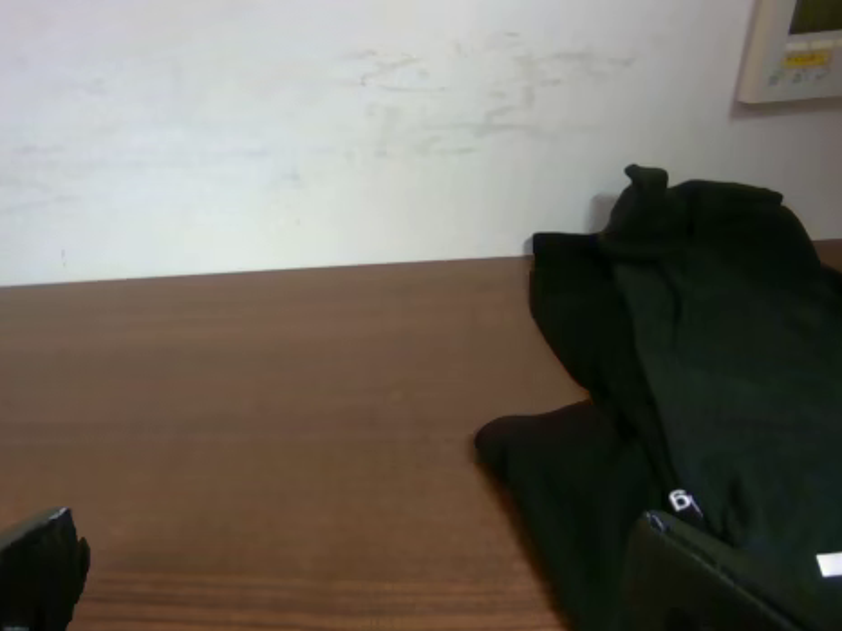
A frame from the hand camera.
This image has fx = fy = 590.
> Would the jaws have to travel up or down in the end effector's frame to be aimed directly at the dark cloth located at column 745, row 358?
down
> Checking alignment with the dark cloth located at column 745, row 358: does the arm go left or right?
right
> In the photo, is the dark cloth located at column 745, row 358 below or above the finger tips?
above
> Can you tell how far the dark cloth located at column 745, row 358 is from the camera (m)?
0.38 meters
